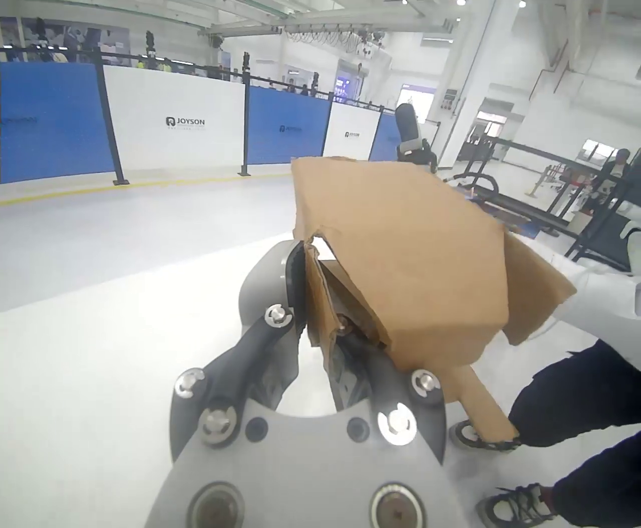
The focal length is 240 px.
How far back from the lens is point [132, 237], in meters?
1.794
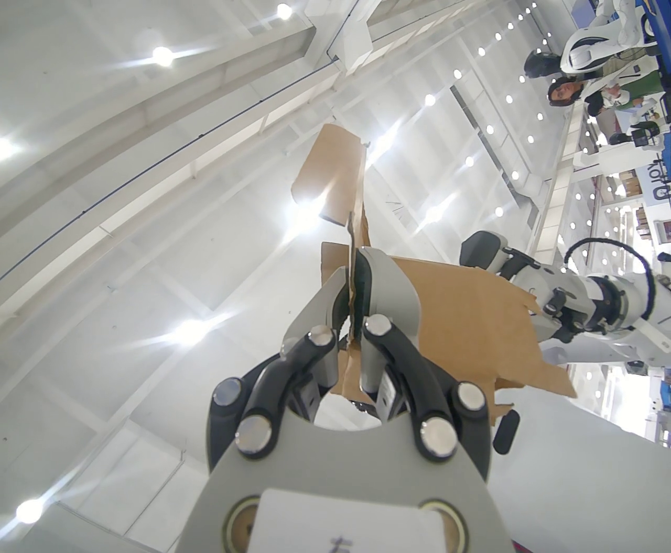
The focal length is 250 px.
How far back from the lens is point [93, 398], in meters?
3.148
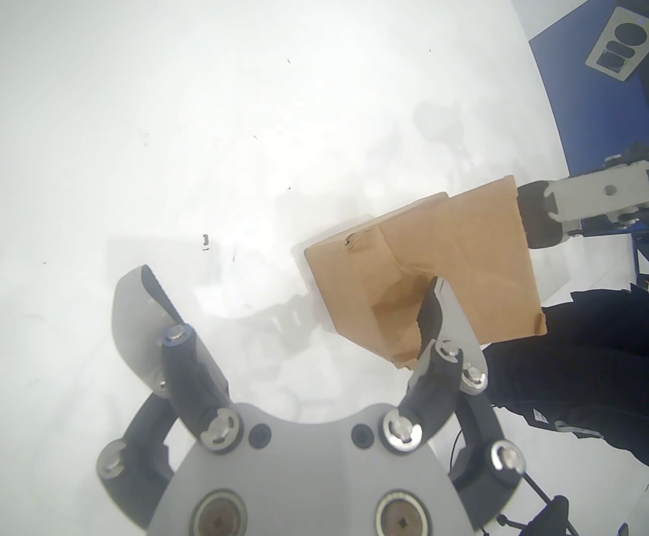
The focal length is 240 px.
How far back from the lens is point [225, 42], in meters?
0.184
